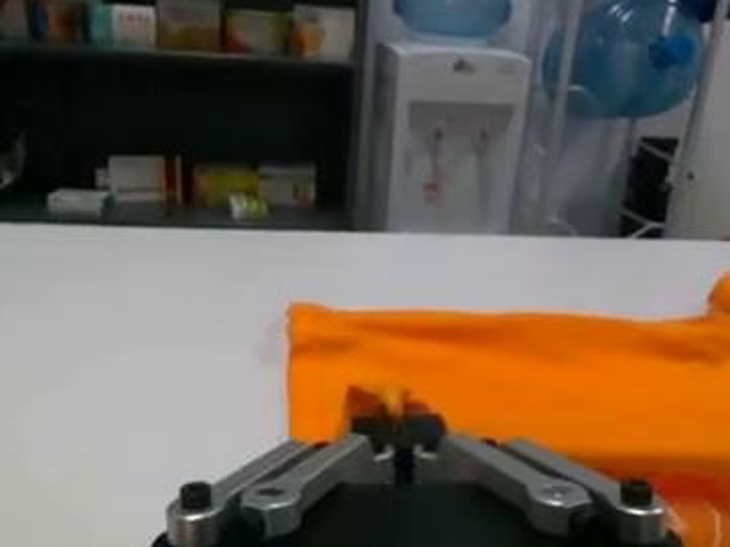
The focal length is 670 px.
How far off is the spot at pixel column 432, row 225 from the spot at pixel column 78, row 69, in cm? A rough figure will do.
97 cm
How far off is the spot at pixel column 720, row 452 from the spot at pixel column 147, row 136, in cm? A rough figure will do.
165 cm
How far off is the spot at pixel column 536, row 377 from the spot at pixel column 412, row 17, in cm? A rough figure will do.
124 cm
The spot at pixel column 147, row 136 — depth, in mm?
1739 mm
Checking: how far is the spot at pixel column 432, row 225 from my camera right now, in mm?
1584 mm
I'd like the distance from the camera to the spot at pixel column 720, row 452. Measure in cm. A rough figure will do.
34 cm
